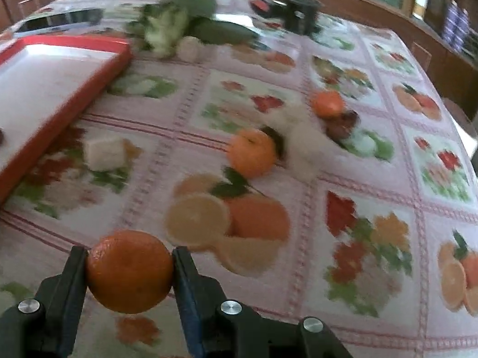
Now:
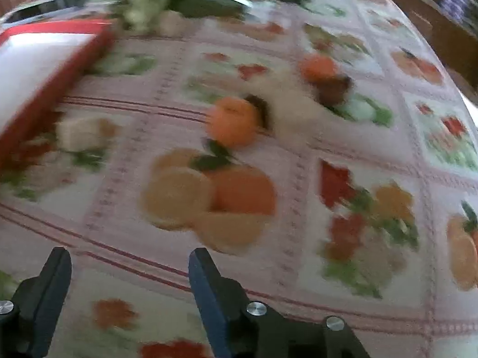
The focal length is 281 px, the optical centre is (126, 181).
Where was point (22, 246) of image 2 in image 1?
[43, 261]
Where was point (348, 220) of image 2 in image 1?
[351, 247]
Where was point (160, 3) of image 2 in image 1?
[178, 27]
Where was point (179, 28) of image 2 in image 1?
[196, 53]
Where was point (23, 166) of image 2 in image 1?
[44, 181]
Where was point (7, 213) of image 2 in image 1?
[28, 228]
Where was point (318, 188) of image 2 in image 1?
[325, 217]
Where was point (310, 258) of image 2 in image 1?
[317, 281]
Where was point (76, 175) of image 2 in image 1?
[99, 194]
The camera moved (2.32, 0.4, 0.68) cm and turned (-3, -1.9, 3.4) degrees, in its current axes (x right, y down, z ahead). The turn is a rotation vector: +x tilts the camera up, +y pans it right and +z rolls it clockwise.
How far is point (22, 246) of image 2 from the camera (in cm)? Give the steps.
In image 1: (43, 261)
Lens distortion: too large to triangulate
Depth ≈ 18.1 cm
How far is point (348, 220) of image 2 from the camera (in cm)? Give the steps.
In image 1: (351, 247)
Lens distortion: too large to triangulate
Depth ≈ 13.9 cm
